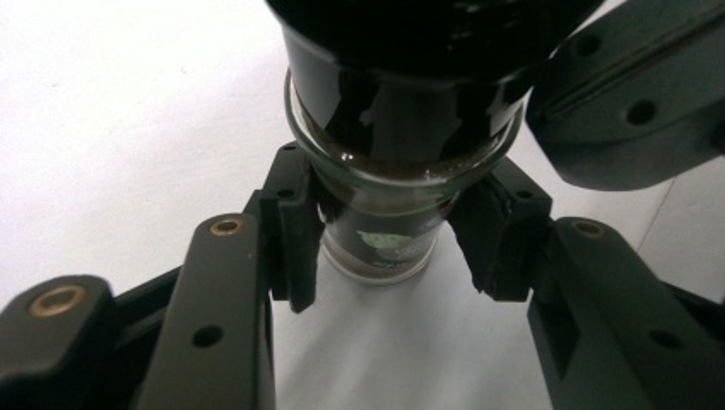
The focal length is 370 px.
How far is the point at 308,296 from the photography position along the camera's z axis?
6.7cm

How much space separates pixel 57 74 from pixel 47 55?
0.014 m

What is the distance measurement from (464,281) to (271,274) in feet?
0.276

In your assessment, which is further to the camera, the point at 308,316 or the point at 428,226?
the point at 308,316

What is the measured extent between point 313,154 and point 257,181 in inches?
3.73

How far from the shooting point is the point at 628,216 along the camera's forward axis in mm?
142

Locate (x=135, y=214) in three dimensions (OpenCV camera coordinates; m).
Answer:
(-0.085, 0.003, 0.138)

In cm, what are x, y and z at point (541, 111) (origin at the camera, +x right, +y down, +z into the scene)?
(2.7, -1.4, 5.6)

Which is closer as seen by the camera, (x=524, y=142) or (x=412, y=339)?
(x=412, y=339)

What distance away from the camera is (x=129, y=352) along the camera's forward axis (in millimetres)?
43

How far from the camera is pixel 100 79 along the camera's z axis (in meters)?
0.163

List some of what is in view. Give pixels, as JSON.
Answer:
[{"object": "small glass jar", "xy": [385, 176]}]

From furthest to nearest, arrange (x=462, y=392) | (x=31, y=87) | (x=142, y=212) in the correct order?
(x=31, y=87), (x=142, y=212), (x=462, y=392)

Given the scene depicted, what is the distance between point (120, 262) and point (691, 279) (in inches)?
8.01

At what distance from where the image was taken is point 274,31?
0.178 metres

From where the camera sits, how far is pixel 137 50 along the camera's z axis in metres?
0.171

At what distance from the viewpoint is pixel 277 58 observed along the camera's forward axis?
17.1 centimetres

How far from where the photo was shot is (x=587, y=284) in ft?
0.135
